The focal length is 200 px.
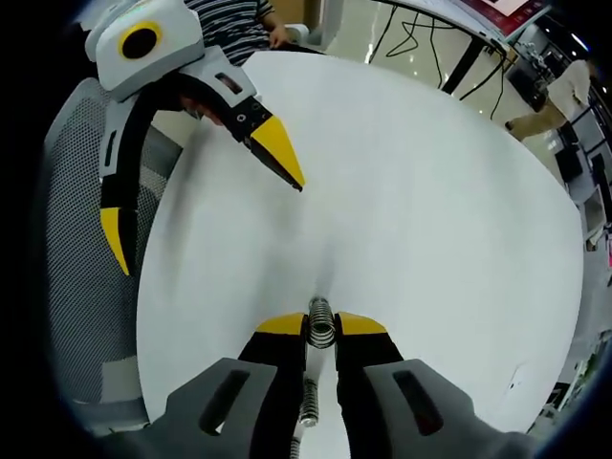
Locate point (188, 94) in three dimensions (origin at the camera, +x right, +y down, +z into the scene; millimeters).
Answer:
(-92, -98, 105)

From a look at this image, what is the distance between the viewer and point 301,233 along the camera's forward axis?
0.180 m

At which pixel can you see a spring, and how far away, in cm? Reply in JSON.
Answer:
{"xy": [322, 322], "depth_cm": 10.4}

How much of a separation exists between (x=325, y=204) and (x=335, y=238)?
3.3 cm

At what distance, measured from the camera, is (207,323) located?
15.7 centimetres

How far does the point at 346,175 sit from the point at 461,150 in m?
0.183

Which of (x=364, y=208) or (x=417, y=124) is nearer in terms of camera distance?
(x=364, y=208)

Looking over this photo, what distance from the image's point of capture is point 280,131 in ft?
0.369

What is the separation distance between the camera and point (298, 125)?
0.683 ft

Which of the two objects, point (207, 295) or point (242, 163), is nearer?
point (207, 295)

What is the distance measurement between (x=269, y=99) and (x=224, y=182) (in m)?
0.125

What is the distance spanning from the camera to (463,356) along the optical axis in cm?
15.0

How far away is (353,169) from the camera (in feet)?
0.645

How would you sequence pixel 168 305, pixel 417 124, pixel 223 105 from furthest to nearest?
pixel 417 124
pixel 168 305
pixel 223 105

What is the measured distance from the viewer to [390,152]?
0.668 ft

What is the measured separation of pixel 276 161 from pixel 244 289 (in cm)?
11.5

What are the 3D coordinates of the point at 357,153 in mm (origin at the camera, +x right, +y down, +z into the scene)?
(47, -77, 201)

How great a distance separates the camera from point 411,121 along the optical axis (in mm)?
217
